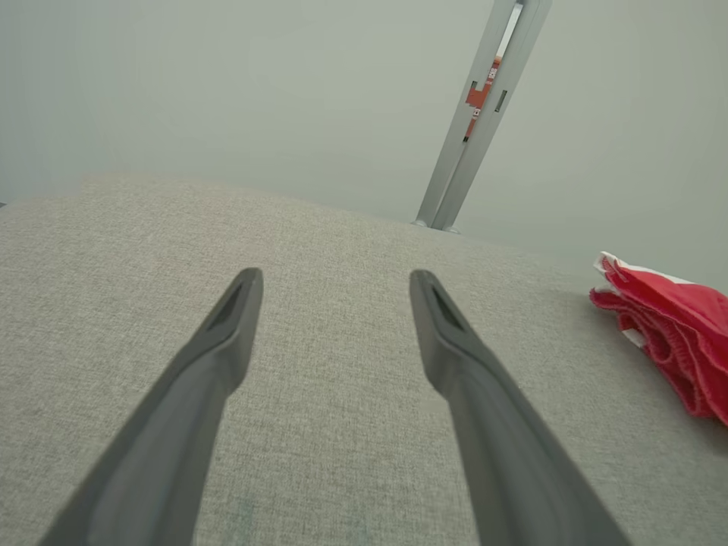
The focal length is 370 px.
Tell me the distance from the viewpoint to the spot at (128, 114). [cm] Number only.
62.2

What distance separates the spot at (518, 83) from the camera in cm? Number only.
61.4

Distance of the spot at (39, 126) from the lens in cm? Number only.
62.6

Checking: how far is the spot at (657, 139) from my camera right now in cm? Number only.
66.8

